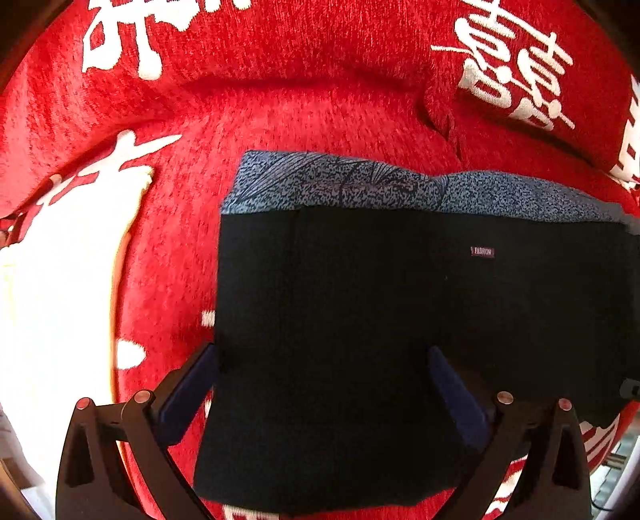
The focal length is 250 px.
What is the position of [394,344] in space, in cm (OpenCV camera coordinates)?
(3.5, 3.6, 11.4)

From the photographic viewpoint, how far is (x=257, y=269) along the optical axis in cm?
12.5

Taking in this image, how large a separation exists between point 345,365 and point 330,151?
13.8cm

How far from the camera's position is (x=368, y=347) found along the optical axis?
4.48 inches

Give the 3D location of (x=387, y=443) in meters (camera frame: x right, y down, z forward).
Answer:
(0.032, 0.085, 0.098)

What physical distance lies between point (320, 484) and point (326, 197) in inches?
6.03

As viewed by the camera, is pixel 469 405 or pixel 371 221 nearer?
pixel 469 405

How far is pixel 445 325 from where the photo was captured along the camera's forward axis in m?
0.117

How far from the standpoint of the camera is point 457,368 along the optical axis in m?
0.086

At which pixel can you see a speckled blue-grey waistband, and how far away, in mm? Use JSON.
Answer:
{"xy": [360, 182], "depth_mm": 139}

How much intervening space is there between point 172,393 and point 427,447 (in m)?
0.121

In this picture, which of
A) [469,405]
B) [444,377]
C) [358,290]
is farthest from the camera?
[358,290]

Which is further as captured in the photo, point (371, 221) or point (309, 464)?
point (371, 221)

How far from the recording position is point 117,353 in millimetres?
115

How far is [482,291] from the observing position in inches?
4.78

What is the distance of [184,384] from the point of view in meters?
0.077

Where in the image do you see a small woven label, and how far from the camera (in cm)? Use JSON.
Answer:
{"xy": [482, 251], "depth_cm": 12.8}

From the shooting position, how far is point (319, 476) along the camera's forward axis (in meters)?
0.090

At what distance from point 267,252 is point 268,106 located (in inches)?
5.49
